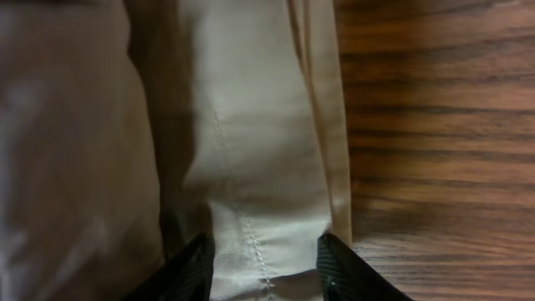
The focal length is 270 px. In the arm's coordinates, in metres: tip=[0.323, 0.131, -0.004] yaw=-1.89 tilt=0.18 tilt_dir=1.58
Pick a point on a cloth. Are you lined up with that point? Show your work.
Cloth: at (235, 58)
Going straight down, the gripper lands at: (265, 246)
Error right in the picture ≈ -0.008 m
Error up in the picture ≈ 0.063 m
Picture right, in the arm's axes = (cos(yaw), sin(yaw)) = (cos(-1.89), sin(-1.89)) = (-0.314, -0.949)
Picture up, in the arm's axes = (-sin(yaw), cos(yaw)) = (0.949, -0.314)
Move = error right × picture right + error up × picture up = -0.008 × (-0.314, -0.949) + 0.063 × (0.949, -0.314) = (0.062, -0.012) m
Target = tip + move = (0.323, 0.131) + (0.062, -0.012) = (0.385, 0.119) m
Distance to move = √(0.062² + (-0.012)²) = 0.063 m
Lined up (within 0.02 m)? 0.063 ≥ 0.02, so no
